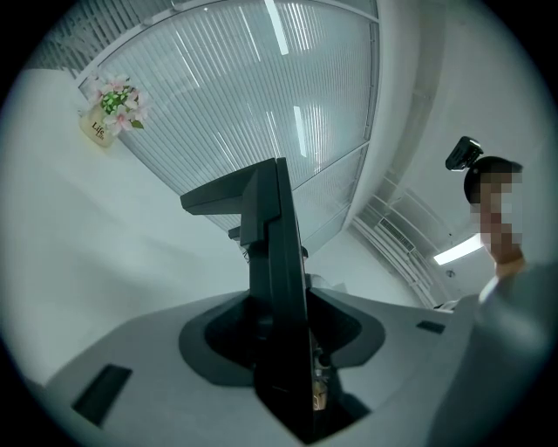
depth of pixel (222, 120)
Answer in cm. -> Close to 42.4 centimeters.
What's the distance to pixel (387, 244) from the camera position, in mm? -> That's 2276 millimeters.
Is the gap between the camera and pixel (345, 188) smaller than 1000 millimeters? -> no
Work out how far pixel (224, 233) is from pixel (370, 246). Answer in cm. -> Best guess: 321.7 centimeters.
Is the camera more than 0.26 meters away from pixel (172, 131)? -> yes
